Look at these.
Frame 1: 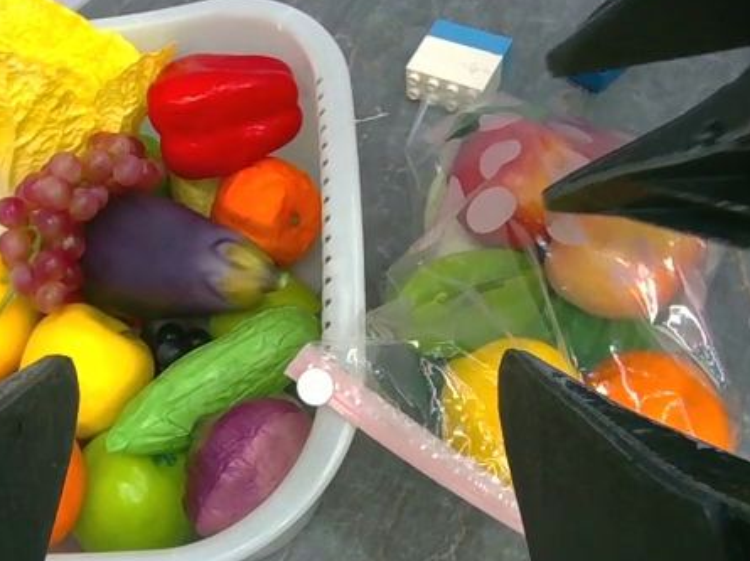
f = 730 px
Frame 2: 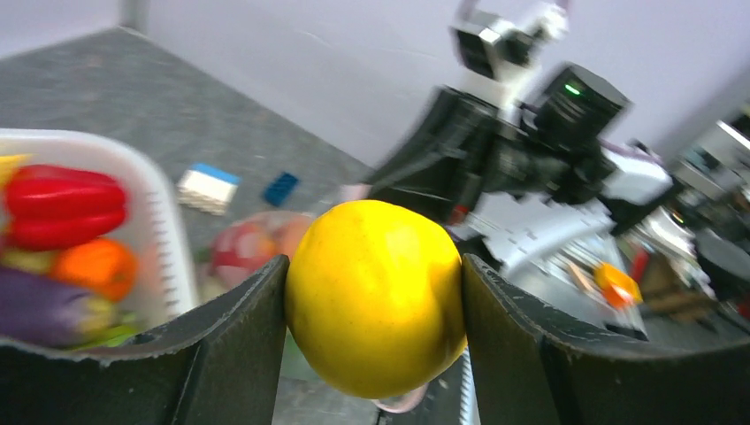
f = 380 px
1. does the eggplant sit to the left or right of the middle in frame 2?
left
